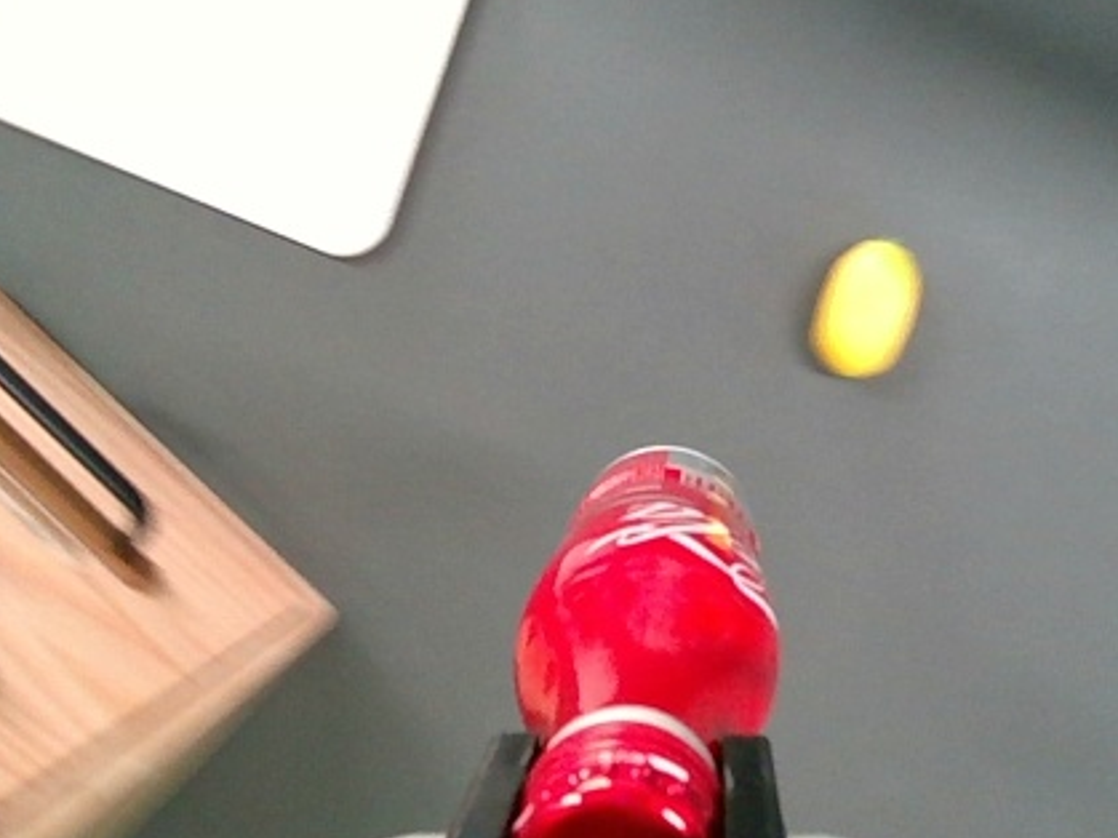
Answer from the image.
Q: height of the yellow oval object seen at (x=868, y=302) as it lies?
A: 0.043 m
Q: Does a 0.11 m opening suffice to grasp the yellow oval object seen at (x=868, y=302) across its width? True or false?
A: True
